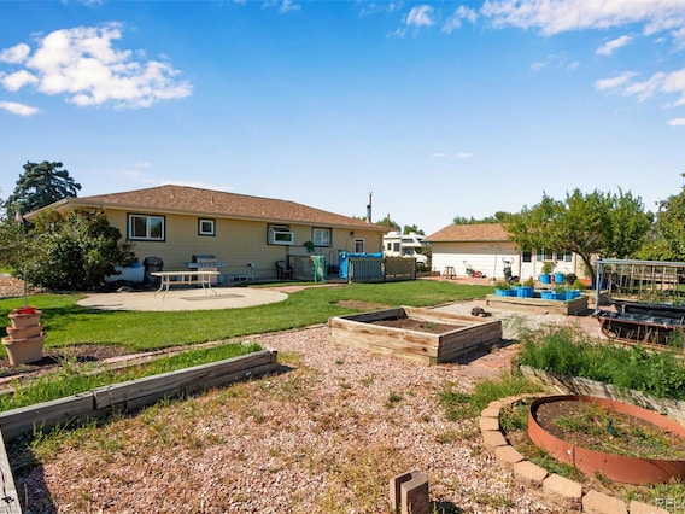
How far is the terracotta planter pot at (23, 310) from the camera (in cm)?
488.9
